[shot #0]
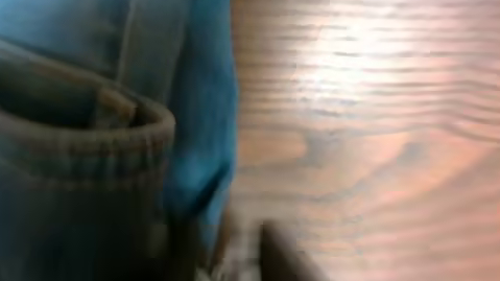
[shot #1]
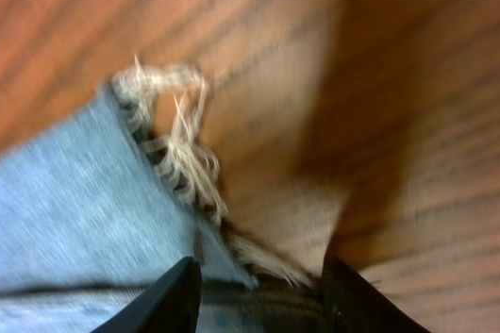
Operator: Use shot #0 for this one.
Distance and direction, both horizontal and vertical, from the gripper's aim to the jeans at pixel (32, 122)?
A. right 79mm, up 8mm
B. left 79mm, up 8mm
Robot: B
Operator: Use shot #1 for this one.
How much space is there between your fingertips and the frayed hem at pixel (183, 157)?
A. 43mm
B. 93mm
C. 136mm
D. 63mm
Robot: A
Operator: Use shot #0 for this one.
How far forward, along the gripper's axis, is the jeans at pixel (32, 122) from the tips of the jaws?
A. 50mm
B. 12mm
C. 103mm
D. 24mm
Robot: A
